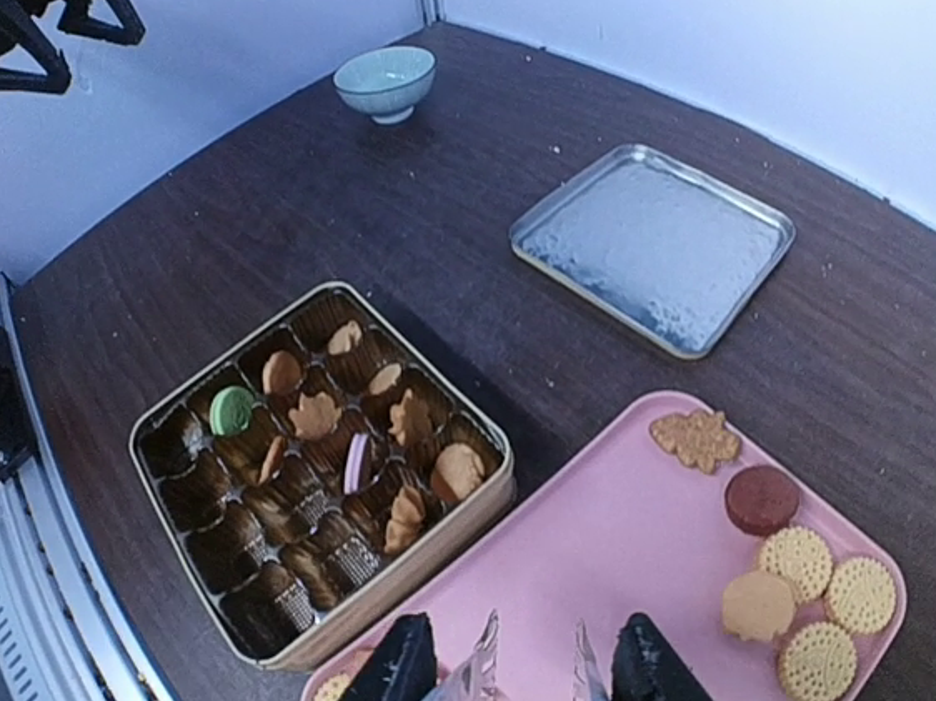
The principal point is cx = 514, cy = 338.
1. camera frame (x right, y down, z forward): where is the tan cookie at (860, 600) relative to the fingertip point, in inches?
(7.7, 3.8, 6.5)
